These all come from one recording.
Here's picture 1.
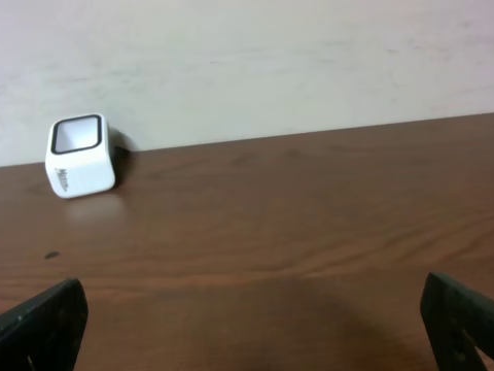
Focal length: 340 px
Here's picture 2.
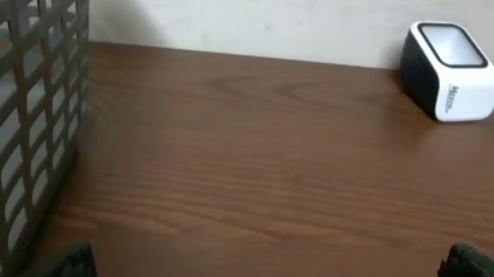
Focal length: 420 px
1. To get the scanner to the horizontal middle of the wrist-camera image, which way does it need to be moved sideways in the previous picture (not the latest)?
right
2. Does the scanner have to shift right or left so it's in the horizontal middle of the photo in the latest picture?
left
